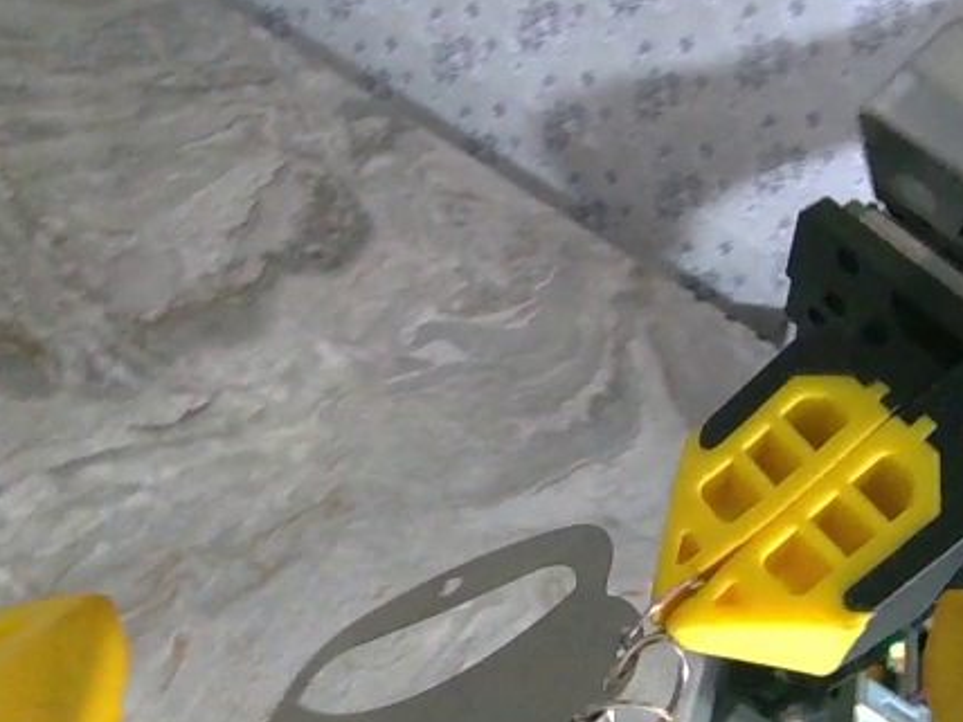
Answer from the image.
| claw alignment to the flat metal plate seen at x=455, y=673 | Left by 2.7 cm and down by 22.6 cm |
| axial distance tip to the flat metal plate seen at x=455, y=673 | 20.2 cm |
